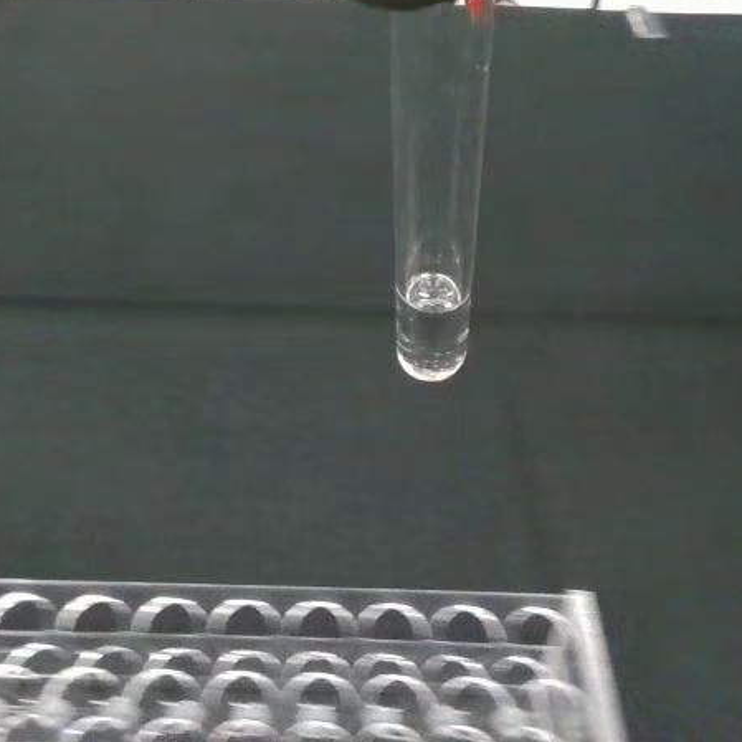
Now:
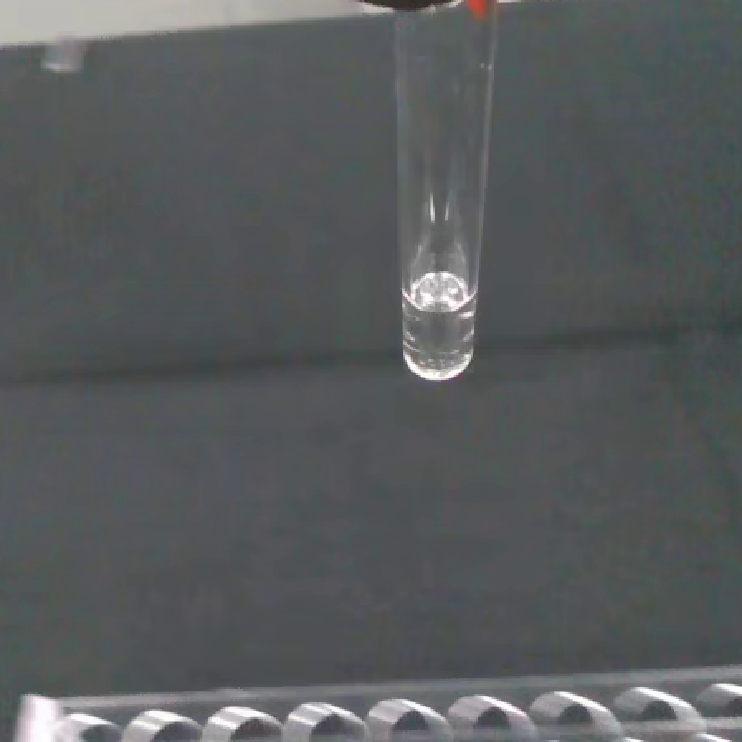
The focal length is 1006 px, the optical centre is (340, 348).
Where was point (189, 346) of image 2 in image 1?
[48, 282]
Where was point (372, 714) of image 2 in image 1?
[143, 607]
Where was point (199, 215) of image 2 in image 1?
[79, 163]
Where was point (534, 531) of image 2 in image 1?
[344, 479]
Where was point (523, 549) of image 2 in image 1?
[330, 494]
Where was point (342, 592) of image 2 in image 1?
[157, 518]
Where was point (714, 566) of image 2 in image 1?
[498, 522]
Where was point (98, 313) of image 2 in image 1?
out of view
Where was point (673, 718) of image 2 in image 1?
[413, 631]
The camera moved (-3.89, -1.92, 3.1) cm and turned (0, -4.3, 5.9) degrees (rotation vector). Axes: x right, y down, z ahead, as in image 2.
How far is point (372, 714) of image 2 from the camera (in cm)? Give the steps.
In image 1: (143, 607)
Lens distortion: small
With the camera's turn undone = (143, 607) rotated by (0, 4.3, -5.9) degrees = (247, 619)
Shift in x = 247 - 372 = -125 px
Pixels from centre = 247 - 340 = -93 px
Depth = (focal length * move right - pixels from centre * move ahead) / shift = (1006 * (-3.89) - (-93) * 3.1) / (-125) = (-3913.34 - (-288.3)) / (-125) = -3625.04 / (-125) = 29.0 cm
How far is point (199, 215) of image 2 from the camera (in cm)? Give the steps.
In image 1: (79, 163)
Lens distortion: small
With the camera's turn undone = (79, 163) rotated by (0, 4.3, -5.9) degrees = (141, 190)
Shift in x = 141 - 199 = -58 px
Pixels from centre = 141 - 340 = -199 px
Depth = (focal length * move right - pixels from centre * move ahead) / shift = (1006 * (-3.89) - (-199) * 3.1) / (-58) = (-3913.34 - (-616.9)) / (-58) = -3296.44 / (-58) = 56.8 cm
